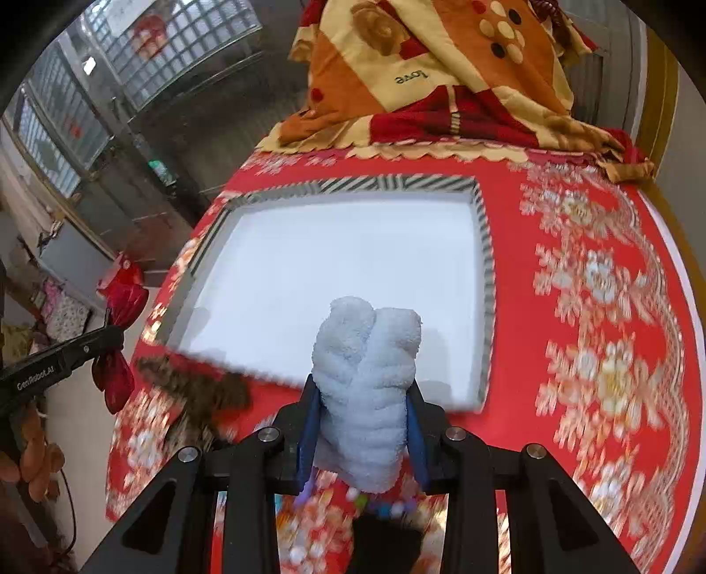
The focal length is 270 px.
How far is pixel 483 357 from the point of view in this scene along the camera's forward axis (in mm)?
174

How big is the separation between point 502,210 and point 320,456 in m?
0.298

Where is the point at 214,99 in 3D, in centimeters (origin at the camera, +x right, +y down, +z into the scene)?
(-44.2, -66.7, 56.2)

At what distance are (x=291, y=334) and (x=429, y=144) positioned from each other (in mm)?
340

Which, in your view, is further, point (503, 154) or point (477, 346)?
point (503, 154)

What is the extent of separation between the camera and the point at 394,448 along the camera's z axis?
0.096 meters

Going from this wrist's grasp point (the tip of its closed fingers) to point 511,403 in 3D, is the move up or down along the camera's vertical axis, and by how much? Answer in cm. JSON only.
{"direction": "down", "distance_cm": 3.2}

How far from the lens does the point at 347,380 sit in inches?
4.09

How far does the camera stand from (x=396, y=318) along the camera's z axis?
10.8cm

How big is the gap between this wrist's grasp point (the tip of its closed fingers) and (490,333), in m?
0.100

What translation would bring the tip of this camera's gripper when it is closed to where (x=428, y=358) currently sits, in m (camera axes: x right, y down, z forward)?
(0.055, -0.001, 0.076)

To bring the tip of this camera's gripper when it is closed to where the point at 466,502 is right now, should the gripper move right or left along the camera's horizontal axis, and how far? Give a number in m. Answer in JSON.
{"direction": "right", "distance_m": 0.025}

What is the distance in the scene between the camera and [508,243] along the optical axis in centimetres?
24.0

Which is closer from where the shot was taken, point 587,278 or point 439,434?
point 439,434

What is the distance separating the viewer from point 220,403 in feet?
0.679

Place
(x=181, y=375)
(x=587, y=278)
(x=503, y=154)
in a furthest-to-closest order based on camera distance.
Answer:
(x=503, y=154) > (x=181, y=375) > (x=587, y=278)

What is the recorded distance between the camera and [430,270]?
0.242 m

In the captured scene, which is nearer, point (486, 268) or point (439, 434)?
point (439, 434)

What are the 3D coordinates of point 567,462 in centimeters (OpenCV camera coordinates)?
(16.2, 11.5, 13.7)

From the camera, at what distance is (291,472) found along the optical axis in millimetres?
65

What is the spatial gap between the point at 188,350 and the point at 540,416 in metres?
0.352

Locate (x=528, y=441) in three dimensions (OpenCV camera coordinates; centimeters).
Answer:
(12.9, 9.6, 15.7)

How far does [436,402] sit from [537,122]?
1.467 ft

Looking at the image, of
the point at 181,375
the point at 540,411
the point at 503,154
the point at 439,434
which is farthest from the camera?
the point at 503,154

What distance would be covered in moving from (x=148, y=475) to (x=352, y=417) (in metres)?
0.307

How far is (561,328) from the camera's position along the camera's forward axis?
0.616 feet

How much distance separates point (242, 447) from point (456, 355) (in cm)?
17.3
